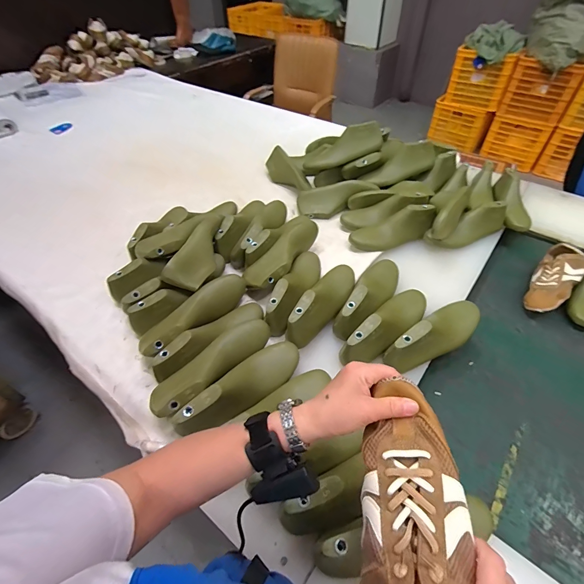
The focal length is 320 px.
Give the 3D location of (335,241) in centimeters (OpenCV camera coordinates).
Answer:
(12.5, -14.6, 93.0)

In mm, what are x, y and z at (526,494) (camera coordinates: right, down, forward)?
(398, 344, 551)

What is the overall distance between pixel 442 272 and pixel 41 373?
1715 millimetres

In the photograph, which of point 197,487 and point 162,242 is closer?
point 197,487

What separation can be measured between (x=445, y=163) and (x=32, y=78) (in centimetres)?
213.1

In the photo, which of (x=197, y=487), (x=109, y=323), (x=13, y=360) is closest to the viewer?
(x=197, y=487)

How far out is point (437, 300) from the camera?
79.3cm

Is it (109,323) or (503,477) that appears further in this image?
(109,323)

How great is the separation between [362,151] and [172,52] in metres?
2.093

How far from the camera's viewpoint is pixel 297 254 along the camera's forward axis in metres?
0.835

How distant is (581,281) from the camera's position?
78.8 cm

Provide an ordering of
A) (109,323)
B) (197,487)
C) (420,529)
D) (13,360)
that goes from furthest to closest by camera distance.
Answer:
(13,360), (109,323), (197,487), (420,529)

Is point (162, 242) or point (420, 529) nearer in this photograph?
point (420, 529)

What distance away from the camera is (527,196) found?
1.086 metres

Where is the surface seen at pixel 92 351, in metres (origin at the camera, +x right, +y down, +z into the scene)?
(-0.411, 0.123, 0.668)

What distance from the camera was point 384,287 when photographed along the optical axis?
764 millimetres

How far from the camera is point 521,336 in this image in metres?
0.763

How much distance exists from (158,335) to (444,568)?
55.6cm

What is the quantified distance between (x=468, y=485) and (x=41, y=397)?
1.694 metres

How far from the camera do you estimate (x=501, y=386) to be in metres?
0.683

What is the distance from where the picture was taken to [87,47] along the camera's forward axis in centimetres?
193.9

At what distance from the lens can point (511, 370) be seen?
707 millimetres

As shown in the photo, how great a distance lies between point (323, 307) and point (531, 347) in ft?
1.612
